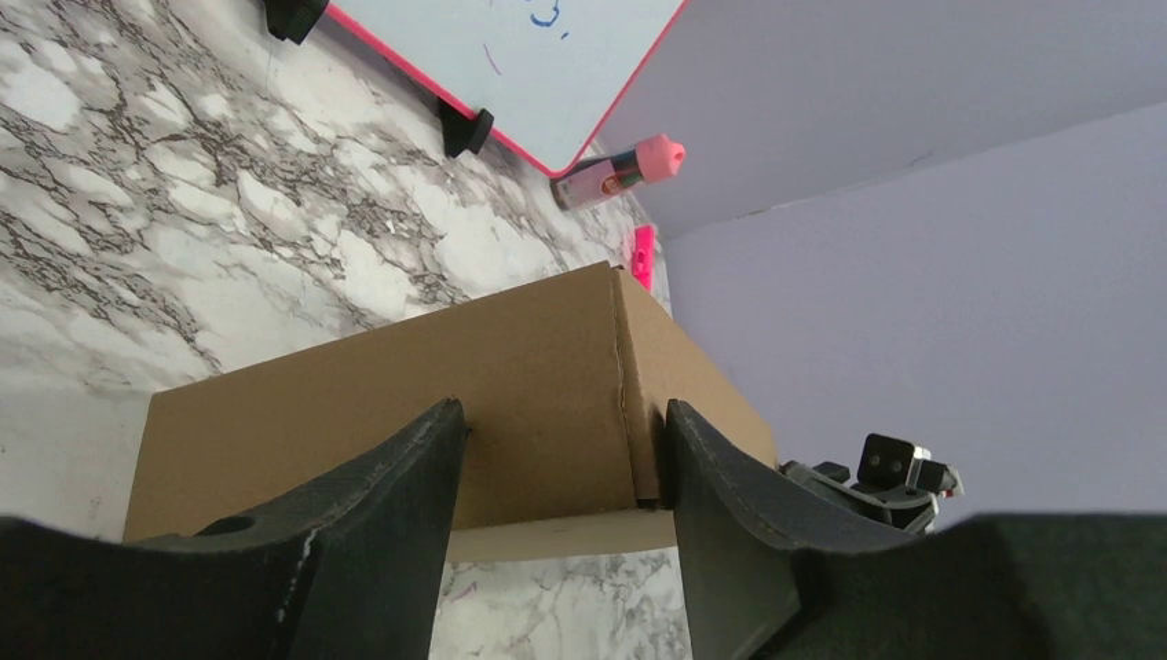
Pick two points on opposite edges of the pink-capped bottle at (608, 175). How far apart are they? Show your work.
Actual span ≈ 13.5 cm
Opposite edges: (554, 194), (683, 149)
Apparent span = √((683 − 554)² + (194 − 149)²) = 137 px
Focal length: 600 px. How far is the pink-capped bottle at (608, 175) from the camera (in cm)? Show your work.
Distance from the camera = focal length × actual span / apparent span = 600 × 13.5 / 137 = 59.1 cm
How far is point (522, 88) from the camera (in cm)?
43.9
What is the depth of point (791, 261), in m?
0.951
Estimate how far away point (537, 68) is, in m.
0.438
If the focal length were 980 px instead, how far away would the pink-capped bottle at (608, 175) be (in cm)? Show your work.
Distance from the camera = focal length × actual span / apparent span = 980 × 13.5 / 137 = 96.6 cm
